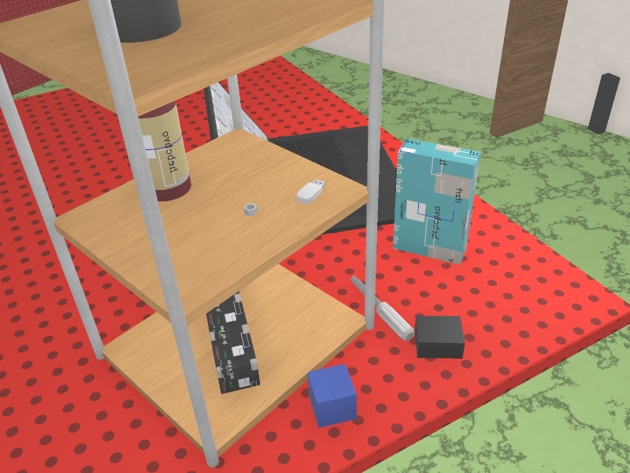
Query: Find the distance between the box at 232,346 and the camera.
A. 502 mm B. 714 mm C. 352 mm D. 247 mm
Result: B. 714 mm
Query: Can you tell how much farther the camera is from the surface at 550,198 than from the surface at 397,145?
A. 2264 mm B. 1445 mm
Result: B. 1445 mm
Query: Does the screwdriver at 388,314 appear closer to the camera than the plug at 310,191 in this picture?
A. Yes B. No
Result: B. No
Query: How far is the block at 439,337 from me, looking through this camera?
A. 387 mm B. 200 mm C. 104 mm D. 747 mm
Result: D. 747 mm
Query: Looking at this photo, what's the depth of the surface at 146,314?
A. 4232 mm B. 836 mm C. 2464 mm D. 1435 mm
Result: B. 836 mm
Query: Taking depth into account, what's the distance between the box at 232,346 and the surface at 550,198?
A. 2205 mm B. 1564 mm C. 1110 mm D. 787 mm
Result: A. 2205 mm
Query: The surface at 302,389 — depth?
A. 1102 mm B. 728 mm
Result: B. 728 mm
